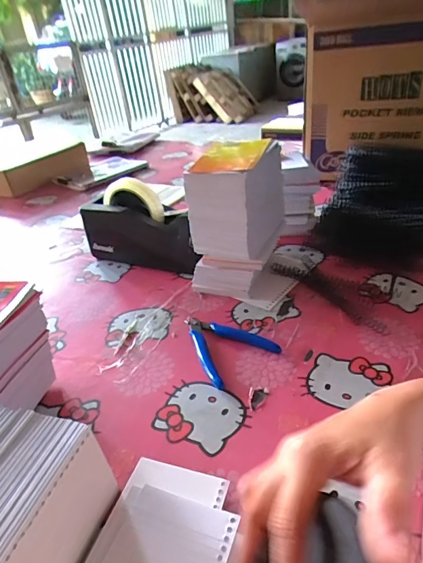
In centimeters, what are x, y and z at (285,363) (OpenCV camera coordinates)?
(7.9, 8.8, 44.0)

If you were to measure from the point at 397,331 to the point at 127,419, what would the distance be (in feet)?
1.019

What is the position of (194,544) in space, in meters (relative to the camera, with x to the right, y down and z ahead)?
(-0.012, 0.184, 0.285)

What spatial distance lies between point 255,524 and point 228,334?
25.1 centimetres

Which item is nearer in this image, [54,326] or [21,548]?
[21,548]

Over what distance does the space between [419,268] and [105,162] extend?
3.029 ft

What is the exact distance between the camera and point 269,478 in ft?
0.805

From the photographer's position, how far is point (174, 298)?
568mm

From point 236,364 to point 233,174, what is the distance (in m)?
0.211

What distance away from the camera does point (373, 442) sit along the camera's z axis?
22.4 cm

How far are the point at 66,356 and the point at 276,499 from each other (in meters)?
0.331

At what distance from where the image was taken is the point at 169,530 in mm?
295

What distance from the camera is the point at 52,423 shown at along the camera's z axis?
0.301 metres

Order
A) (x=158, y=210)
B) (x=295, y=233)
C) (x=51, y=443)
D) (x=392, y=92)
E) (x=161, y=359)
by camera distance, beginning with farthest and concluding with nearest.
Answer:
1. (x=392, y=92)
2. (x=295, y=233)
3. (x=158, y=210)
4. (x=161, y=359)
5. (x=51, y=443)

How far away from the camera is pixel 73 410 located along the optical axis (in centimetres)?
41.2

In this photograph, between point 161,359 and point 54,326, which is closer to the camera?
point 161,359

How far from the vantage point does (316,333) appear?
47.8 cm

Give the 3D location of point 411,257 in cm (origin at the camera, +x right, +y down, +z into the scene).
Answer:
(27.6, -3.3, 56.4)

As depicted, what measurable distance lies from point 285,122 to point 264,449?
181.0 centimetres

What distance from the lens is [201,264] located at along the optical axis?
53.8 cm

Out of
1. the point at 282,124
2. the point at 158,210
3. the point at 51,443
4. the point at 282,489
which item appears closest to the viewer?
the point at 282,489

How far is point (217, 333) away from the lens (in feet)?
1.580
